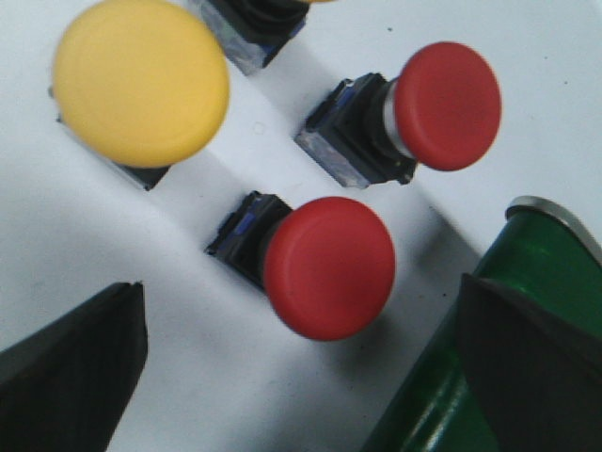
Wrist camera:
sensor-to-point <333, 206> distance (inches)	4.9
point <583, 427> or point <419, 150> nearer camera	point <583, 427>
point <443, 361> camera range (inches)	6.0
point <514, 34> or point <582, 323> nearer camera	point <582, 323>
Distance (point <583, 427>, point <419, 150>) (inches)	3.3
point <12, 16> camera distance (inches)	6.3
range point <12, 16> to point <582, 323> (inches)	9.0
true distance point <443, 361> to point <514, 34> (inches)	7.4
